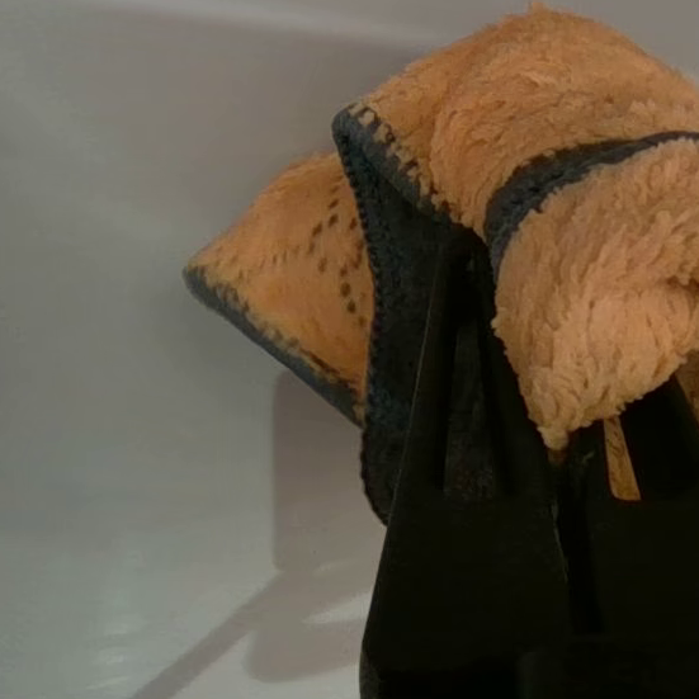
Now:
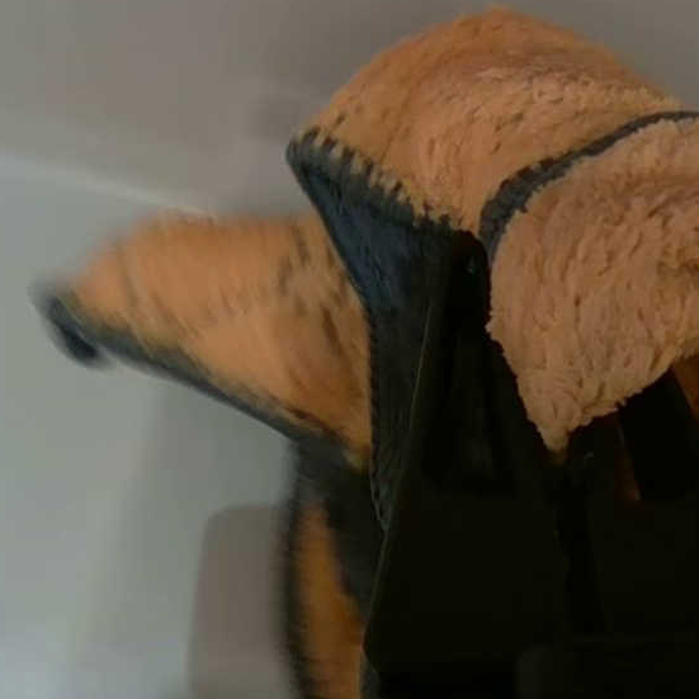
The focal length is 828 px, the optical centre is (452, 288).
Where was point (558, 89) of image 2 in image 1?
moved
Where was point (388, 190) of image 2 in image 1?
moved
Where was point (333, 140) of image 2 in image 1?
moved
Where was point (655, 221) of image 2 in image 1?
moved
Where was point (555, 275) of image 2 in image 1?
moved
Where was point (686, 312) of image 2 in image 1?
moved
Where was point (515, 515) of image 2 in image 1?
on the gripper
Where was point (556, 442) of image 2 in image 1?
on the gripper
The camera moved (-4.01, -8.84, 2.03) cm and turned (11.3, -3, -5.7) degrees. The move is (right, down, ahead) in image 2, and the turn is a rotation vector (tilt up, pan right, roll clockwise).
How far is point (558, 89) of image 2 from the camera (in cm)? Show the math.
Same point in image 1: it moved, so can't triangulate
Depth by eye ~ 11.3 cm
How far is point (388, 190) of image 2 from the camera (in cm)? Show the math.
Same point in image 1: it moved, so can't triangulate
Depth by eye ~ 12.2 cm
